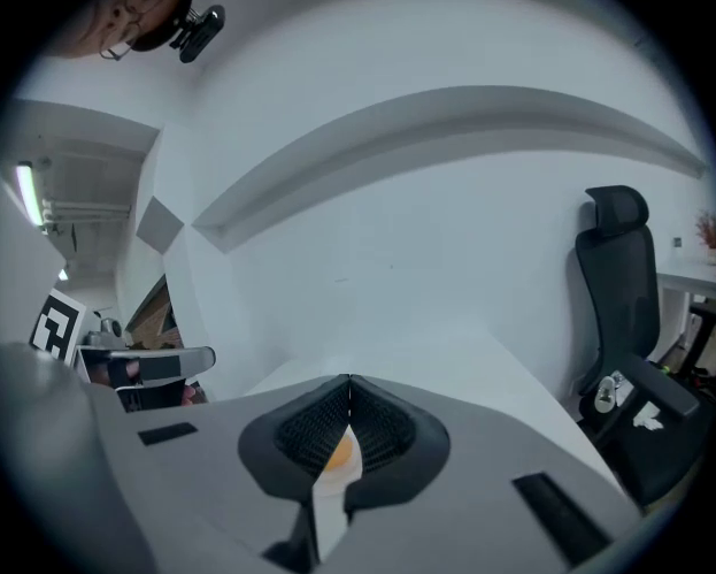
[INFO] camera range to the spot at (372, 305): 56.0 cm
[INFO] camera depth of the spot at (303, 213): 57.4 cm
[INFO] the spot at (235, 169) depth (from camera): 45.7 cm
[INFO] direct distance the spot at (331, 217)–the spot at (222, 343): 69.4 cm
